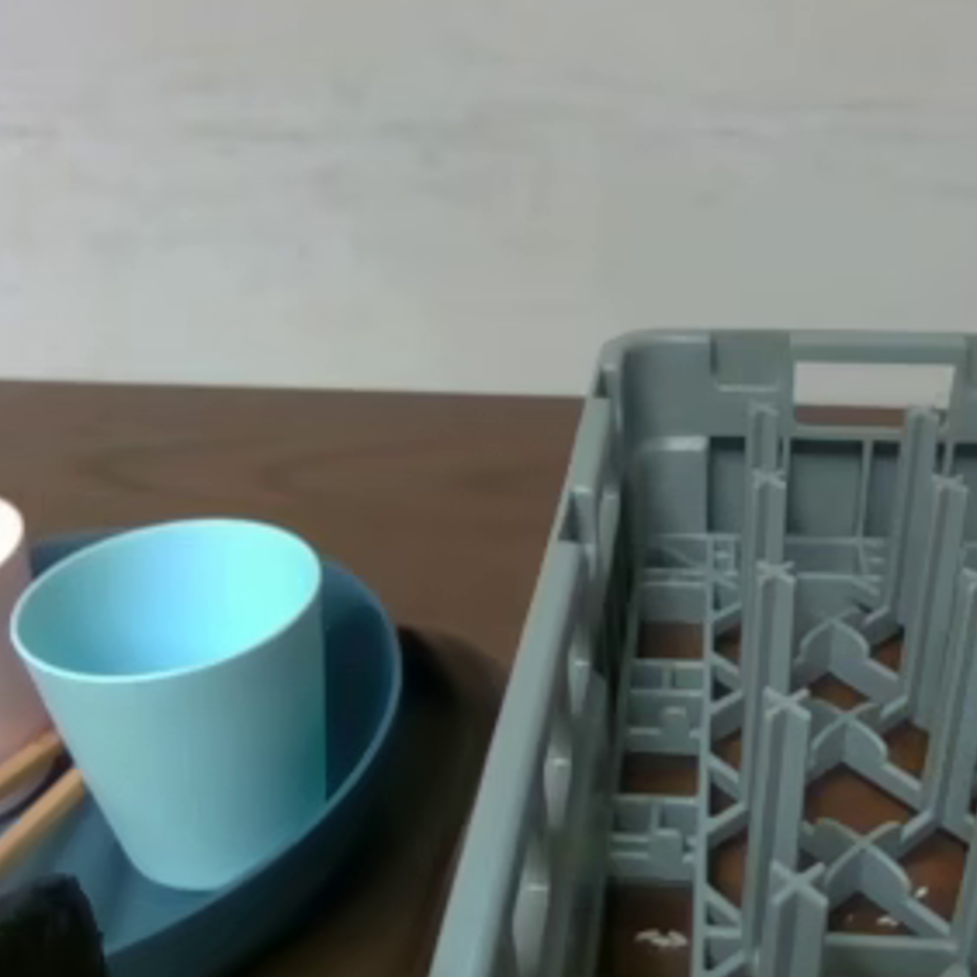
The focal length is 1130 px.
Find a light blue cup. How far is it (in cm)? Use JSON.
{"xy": [164, 625], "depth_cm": 31.6}
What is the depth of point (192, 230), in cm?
59.7
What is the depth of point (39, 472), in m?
0.548
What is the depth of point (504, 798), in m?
0.167
